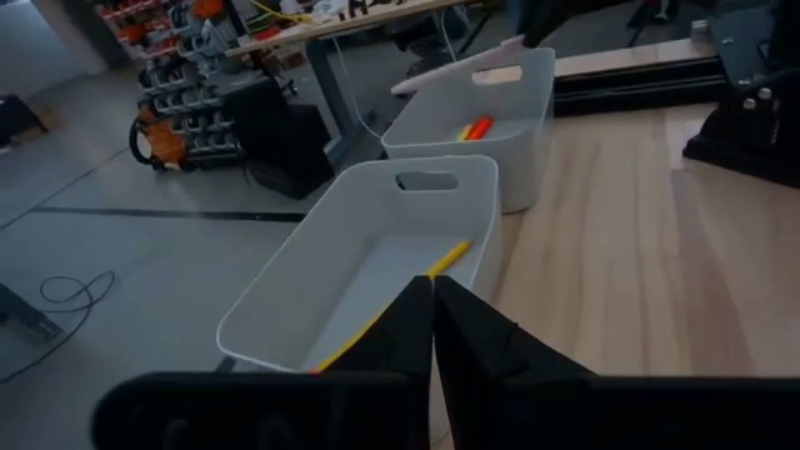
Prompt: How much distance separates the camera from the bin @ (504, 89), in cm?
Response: 47.8 centimetres from the camera.

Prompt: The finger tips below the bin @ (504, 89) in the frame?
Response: Yes.

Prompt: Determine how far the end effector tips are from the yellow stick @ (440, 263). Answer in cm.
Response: I'd put it at 22.2 centimetres.

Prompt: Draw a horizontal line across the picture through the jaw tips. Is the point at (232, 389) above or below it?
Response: In the picture, the point at (232, 389) is below the jaw tips.

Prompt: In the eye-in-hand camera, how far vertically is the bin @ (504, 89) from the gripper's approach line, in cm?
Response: Shift 4.7 centimetres up to line up.

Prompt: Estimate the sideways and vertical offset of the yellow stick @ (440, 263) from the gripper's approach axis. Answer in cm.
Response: The gripper should go 2.0 centimetres to the right and 8.4 centimetres down.

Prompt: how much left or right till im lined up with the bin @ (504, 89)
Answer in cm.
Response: 10.9 centimetres to the right.

